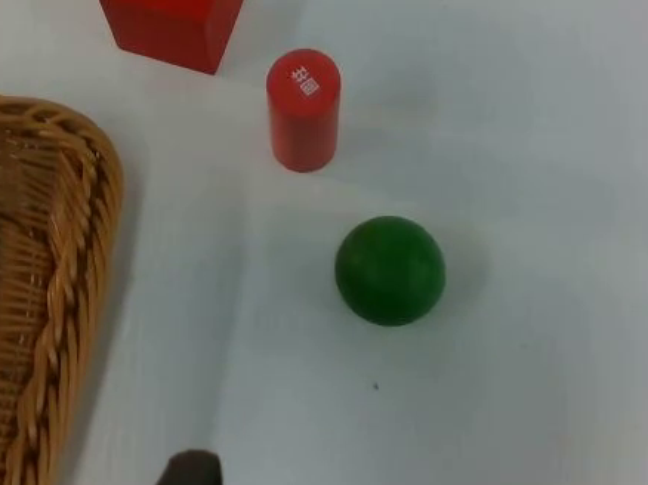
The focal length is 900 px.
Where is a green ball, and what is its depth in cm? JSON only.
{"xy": [389, 260], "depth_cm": 34.8}
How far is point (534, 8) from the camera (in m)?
0.42
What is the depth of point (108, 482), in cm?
36.3
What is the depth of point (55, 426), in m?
0.31
